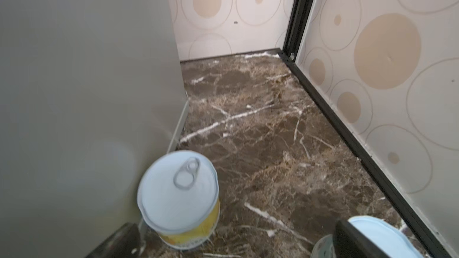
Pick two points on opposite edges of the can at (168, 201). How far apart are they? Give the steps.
Physical size: about 7.4 cm
Opposite edges: (137, 204), (218, 197)
Size in the image = sqrt((218 - 137)^2 + (204 - 197)^2) = 81 px
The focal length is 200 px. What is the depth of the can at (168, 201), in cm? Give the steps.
Distance = focal length * physical size / size in the image = 200 * 7.4 / 81 = 18.3 cm
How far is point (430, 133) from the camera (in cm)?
26.7
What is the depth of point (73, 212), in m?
0.120
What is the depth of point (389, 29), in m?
0.294
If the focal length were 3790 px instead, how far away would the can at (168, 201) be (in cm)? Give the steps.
Distance = focal length * physical size / size in the image = 3790 * 7.4 / 81 = 346.2 cm
